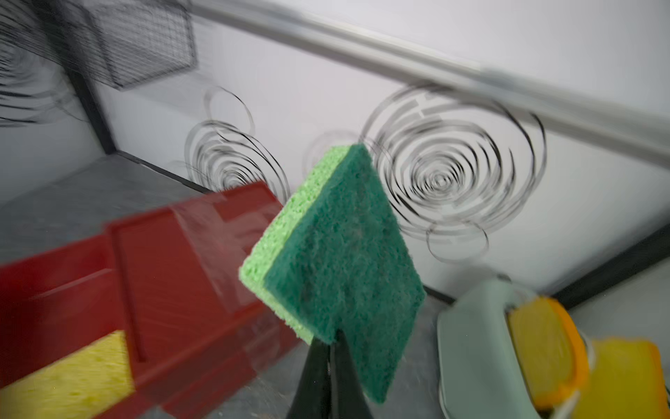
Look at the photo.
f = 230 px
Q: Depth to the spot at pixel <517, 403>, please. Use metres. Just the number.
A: 0.280
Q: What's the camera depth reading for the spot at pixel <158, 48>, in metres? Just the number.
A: 0.498
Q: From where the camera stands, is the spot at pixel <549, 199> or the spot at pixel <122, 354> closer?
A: spot at pixel <122, 354>
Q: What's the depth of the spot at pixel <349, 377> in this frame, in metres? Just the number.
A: 0.069
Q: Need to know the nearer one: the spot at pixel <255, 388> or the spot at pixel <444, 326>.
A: spot at pixel <255, 388>
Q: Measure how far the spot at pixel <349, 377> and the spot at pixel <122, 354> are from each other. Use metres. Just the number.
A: 0.284
